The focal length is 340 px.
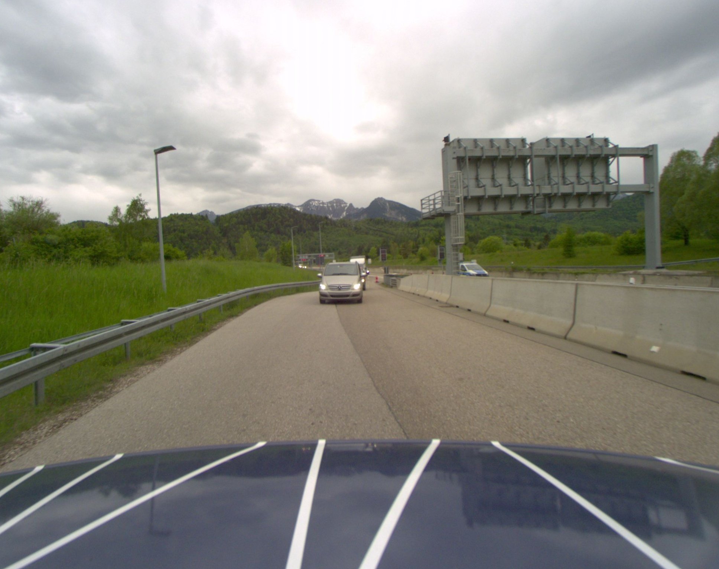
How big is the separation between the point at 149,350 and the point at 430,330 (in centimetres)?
677

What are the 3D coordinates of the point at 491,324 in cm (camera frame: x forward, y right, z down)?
(996, 357, 110)

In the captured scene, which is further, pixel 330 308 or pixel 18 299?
pixel 330 308

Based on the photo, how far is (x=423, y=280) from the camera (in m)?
18.6

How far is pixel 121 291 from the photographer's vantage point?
1039 centimetres

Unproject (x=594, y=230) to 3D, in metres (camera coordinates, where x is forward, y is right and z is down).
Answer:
(75.97, 48.00, -11.30)

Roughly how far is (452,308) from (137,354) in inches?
423

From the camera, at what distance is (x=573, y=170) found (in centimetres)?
2453

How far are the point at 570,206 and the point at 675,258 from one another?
102 feet

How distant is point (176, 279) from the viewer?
634 inches

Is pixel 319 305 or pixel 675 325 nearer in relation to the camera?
pixel 675 325

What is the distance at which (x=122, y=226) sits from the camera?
43.8 m

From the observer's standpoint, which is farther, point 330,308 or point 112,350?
point 330,308

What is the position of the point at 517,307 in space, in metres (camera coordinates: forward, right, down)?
(9.33, 3.99, 0.58)

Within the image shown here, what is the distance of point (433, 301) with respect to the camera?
16138mm

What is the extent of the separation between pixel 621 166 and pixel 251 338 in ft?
89.5

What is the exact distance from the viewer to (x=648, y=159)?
25442 millimetres

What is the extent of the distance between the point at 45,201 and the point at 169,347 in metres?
17.1

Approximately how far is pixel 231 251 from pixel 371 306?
148 ft

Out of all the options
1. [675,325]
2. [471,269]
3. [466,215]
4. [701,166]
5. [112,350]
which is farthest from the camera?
[701,166]

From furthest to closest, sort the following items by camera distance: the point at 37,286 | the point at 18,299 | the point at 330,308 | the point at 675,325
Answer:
the point at 330,308, the point at 37,286, the point at 18,299, the point at 675,325

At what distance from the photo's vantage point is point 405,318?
11002 mm

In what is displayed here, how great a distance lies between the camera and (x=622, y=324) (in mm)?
6228
